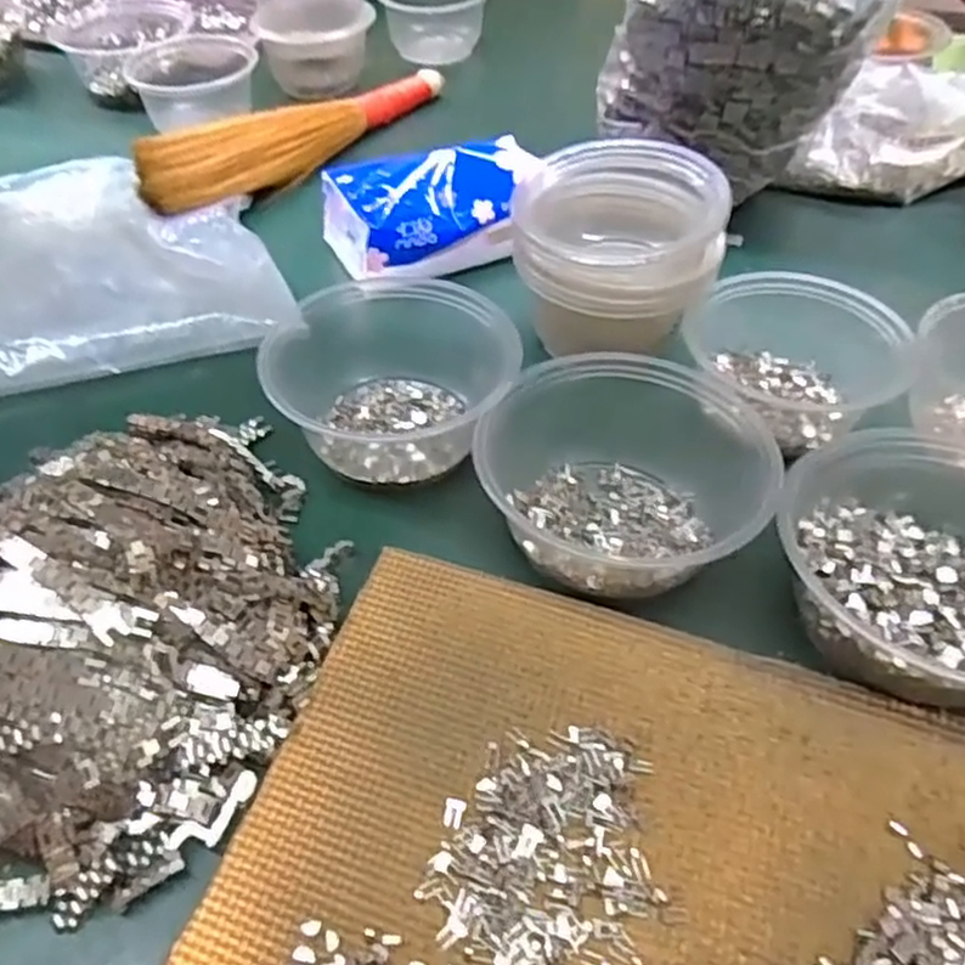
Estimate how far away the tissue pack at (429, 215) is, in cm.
57.5
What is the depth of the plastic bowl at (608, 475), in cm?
40.9
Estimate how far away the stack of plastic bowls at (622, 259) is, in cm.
49.4
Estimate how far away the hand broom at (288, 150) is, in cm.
69.0
